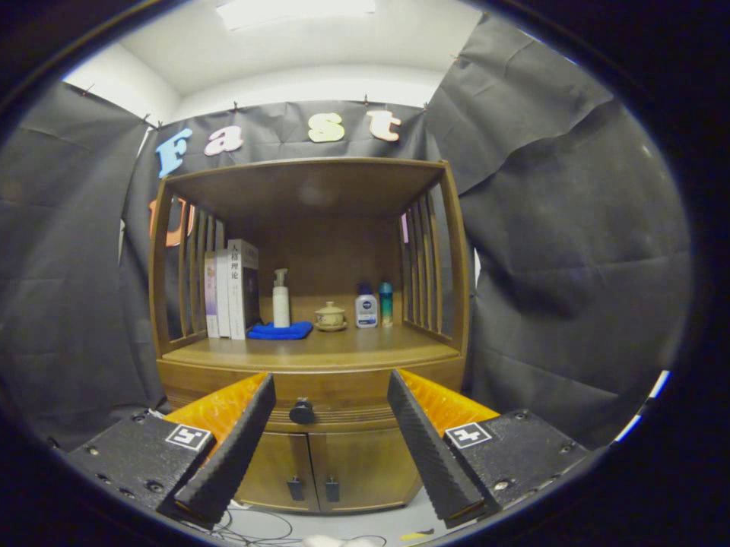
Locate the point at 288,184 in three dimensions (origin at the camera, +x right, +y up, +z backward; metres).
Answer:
(-0.152, 0.211, -0.456)

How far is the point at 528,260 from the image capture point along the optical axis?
700mm

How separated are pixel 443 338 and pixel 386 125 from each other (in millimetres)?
1411

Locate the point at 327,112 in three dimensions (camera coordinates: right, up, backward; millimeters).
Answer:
(-192, 1178, -1206)

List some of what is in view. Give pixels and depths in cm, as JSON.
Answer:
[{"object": "countertop stand upright books", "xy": [231, 293], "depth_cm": 50.6}, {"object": "dark round knob", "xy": [300, 412], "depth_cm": 28.4}, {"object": "small lidded cup", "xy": [330, 317], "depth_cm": 61.6}, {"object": "blue cloth", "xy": [273, 333], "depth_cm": 52.9}, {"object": "wooden cabinet", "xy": [310, 356], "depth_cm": 40.3}, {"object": "white pump bottle", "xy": [280, 299], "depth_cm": 63.0}]

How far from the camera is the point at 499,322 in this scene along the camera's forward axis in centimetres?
85.2

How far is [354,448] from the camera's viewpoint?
314mm

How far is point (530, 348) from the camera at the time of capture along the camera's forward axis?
2.204 feet

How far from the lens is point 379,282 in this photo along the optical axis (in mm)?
719

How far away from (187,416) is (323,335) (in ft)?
1.71

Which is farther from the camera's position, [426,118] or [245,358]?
[426,118]

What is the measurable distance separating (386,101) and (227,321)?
1.79 metres

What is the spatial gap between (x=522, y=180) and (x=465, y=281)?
61.1cm

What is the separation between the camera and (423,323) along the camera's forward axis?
1.842 ft

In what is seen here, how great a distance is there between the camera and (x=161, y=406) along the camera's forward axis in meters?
0.75

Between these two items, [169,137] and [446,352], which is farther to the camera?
[169,137]

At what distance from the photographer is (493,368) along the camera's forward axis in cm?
82.7

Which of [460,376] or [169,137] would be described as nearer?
[460,376]
